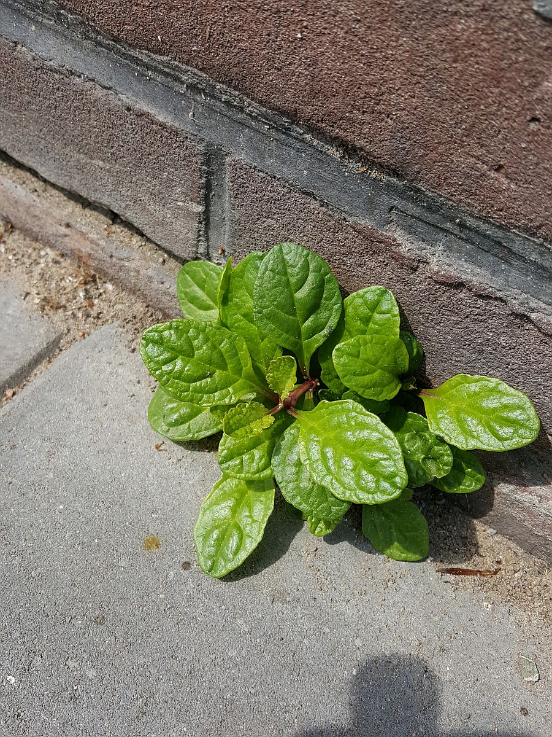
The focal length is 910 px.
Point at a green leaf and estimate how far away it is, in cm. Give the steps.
Location: (295, 301)
Edge pixels: (286, 243), (308, 373)
Size in pixels = sqrt((308 - 286)**2 + (373 - 243)**2) = 132 px
Actual size ~ 5.5 cm
Depth = focal length * actual size / size in pixels = 910 * 5.5 / 132 = 37.9 cm
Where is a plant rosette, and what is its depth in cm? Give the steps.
Location: (316, 405)
Edge pixels: (146, 331), (484, 479)
Size in pixels = sqrt((484 - 146)**2 + (479 - 331)**2) = 369 px
Actual size ~ 15.5 cm
Depth = focal length * actual size / size in pixels = 910 * 15.5 / 369 = 38.2 cm
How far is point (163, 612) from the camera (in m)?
0.375
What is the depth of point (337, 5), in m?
0.313
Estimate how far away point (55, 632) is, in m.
0.367
